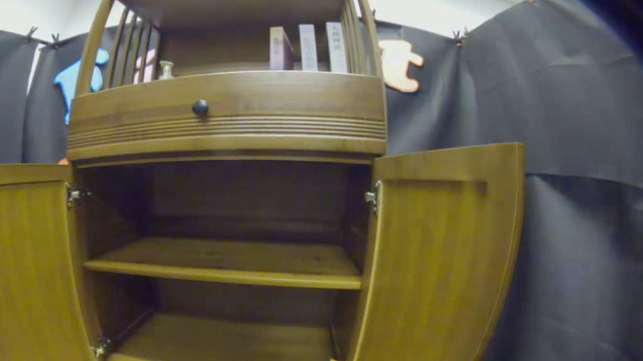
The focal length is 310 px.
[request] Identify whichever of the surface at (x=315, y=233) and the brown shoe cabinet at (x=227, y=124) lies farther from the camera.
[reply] The more distant is the surface at (x=315, y=233).
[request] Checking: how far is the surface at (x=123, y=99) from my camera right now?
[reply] Around 44.0 cm.
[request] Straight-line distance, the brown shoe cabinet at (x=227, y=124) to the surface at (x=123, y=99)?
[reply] Around 20.3 cm, point to point.
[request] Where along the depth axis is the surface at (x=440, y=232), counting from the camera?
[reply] I'd say 30.2 cm.
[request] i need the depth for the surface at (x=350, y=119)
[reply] Close to 48.2 cm.
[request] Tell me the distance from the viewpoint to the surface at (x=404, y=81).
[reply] 116.2 cm or so.
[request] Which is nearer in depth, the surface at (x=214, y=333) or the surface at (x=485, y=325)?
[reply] It's the surface at (x=485, y=325).
